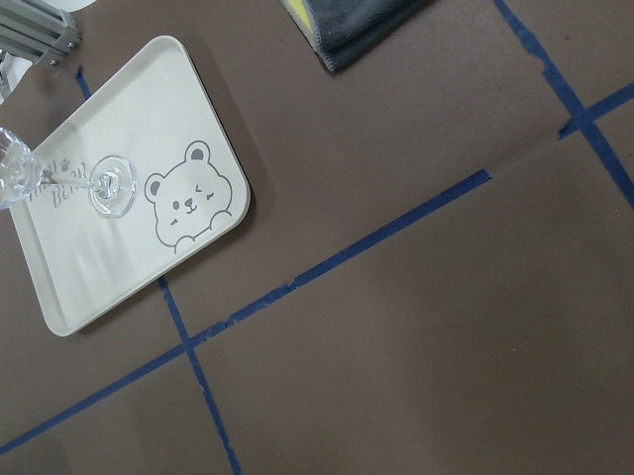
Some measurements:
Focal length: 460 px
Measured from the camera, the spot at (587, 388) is 12in away.
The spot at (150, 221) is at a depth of 19in.
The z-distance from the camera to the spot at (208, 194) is 18in.
